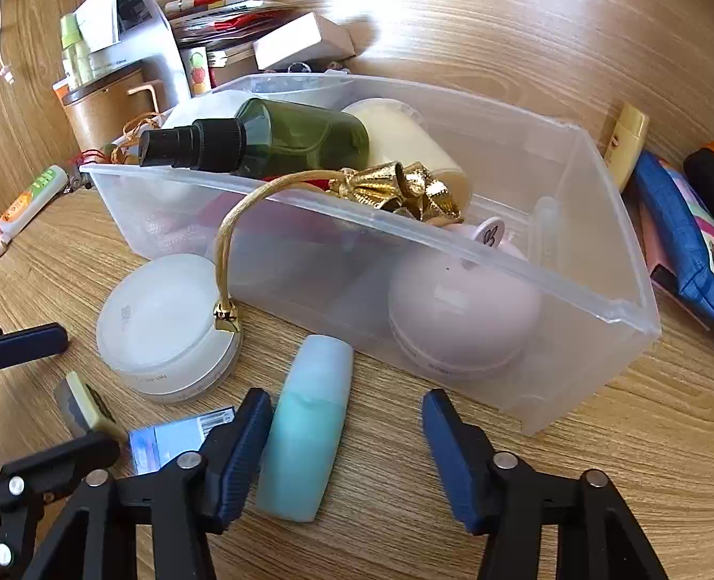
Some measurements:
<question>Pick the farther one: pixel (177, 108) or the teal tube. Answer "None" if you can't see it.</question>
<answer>pixel (177, 108)</answer>
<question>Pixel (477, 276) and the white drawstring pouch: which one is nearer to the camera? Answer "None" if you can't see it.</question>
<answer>None</answer>
